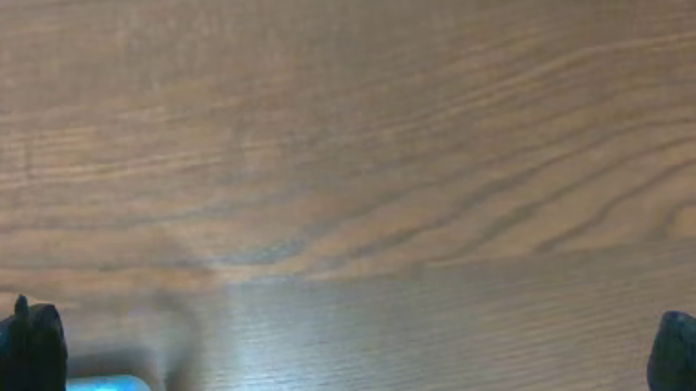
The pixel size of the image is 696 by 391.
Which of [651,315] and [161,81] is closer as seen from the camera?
[651,315]

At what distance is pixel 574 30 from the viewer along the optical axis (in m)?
0.362

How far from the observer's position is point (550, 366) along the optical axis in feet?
1.169

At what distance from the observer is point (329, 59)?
1.220ft

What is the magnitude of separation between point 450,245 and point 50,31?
11.59 inches

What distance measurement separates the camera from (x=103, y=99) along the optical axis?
381 mm

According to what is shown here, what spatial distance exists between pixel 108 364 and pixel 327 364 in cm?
13.5

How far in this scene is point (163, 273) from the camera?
0.374m

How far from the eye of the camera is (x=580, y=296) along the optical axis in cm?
35.6

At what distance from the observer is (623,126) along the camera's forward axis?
14.09 inches

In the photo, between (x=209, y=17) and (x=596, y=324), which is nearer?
(x=596, y=324)

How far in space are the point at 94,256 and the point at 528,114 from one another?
285 mm

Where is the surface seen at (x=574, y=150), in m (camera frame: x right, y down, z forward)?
(0.139, -0.028, 0.359)

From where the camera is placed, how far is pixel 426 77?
0.367m

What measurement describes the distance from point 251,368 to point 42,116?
20.9cm

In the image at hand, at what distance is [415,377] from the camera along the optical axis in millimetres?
361

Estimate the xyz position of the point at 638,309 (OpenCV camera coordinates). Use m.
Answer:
(0.172, 0.067, 0.354)

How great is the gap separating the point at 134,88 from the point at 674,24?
1.134 ft

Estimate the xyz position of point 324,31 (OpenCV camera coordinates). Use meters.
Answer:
(-0.015, -0.105, 0.373)

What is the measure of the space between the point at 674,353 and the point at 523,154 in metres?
0.281
